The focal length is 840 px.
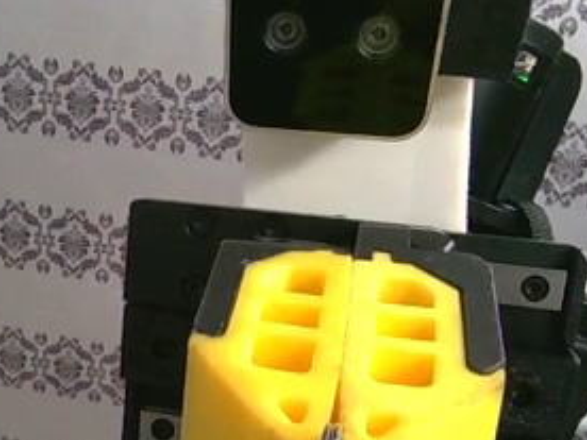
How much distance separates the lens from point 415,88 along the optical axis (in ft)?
0.583

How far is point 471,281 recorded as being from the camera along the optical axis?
0.161 metres

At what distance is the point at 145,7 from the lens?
0.720m

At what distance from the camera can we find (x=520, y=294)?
0.194 m

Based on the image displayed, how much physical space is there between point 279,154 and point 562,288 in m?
0.069

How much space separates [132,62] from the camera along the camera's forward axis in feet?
2.409

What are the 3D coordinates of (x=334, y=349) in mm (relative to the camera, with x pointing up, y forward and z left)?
(-21, 137, -7)

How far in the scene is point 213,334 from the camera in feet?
0.454

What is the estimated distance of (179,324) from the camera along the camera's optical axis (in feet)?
0.624

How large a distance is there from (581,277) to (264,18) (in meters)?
0.089

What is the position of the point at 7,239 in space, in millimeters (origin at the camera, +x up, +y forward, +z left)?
(-16, 785, 276)

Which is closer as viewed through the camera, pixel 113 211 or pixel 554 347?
pixel 554 347

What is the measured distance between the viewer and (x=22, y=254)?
2.591 feet

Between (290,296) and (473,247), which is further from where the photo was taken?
(473,247)

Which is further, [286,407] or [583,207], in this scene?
[583,207]

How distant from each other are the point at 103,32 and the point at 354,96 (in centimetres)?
59.2

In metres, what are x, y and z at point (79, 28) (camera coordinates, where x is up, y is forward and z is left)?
(0.165, 0.727, 0.185)

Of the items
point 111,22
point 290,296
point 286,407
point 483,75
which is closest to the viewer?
point 286,407

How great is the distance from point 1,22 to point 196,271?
617mm

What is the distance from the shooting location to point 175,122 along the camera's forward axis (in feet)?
2.450

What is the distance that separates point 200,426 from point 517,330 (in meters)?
0.091

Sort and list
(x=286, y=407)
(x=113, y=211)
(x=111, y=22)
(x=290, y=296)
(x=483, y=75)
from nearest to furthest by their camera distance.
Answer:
1. (x=286, y=407)
2. (x=290, y=296)
3. (x=483, y=75)
4. (x=111, y=22)
5. (x=113, y=211)

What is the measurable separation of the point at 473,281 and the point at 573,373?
0.045 meters
